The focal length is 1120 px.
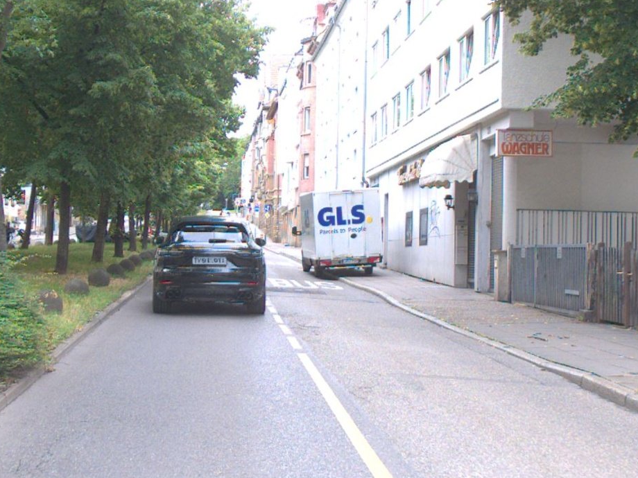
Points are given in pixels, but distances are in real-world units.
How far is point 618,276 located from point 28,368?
11.9 meters

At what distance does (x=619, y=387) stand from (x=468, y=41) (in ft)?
63.3

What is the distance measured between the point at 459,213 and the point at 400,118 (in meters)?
9.38

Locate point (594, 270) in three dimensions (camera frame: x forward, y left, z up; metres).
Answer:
(20.42, -4.92, -0.53)

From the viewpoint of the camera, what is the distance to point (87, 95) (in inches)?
941

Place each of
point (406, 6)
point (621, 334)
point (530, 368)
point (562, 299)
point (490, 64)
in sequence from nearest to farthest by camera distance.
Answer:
point (530, 368) < point (621, 334) < point (562, 299) < point (490, 64) < point (406, 6)

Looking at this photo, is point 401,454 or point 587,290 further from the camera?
point 587,290

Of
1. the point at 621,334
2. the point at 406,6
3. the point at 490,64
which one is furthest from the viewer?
the point at 406,6

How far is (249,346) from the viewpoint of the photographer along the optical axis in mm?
14651

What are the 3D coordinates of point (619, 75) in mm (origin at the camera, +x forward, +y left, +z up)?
(18819, -4955, 2578)

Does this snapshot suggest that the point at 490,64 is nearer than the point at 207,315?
No

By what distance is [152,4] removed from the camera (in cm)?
2194

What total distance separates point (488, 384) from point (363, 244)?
24967mm

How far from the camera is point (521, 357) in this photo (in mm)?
15088

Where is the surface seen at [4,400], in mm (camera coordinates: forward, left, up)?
(8959, 2546, -1251)

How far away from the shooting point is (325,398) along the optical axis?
33.2 feet

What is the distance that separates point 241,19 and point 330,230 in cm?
1012

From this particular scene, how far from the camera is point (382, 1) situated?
4437 cm

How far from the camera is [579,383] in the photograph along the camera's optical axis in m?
12.5

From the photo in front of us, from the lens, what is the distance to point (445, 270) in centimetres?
3197

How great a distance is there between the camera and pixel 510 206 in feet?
85.8

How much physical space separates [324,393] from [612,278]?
10383 mm

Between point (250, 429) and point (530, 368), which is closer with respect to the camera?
point (250, 429)
